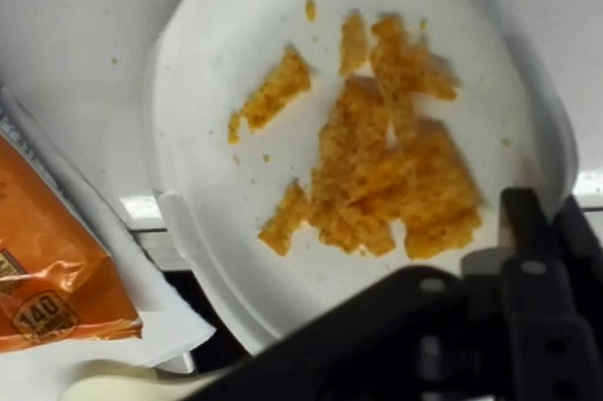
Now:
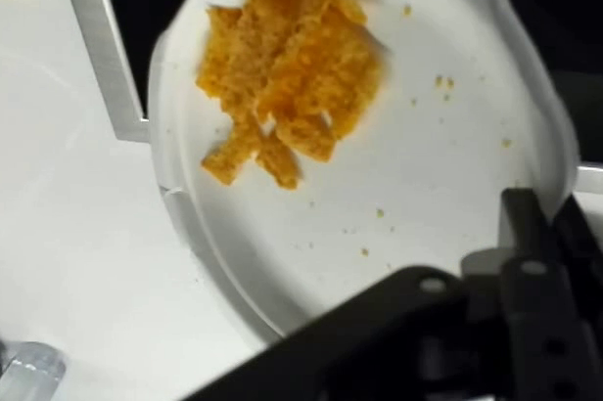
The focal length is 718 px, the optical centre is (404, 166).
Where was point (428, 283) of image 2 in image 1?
on the gripper
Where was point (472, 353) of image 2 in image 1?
on the gripper
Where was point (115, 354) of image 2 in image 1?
out of view
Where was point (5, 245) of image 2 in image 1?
out of view
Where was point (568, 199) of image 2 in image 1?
on the gripper
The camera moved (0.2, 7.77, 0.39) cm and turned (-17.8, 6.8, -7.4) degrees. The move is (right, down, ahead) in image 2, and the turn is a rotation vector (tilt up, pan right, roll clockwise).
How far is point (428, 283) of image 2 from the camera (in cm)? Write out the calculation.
Match in image 1: it moves with the camera, so can't triangulate
Estimated depth ≈ 11.9 cm
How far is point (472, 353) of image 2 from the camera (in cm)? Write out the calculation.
Match in image 1: it moves with the camera, so can't triangulate
Estimated depth ≈ 12.3 cm
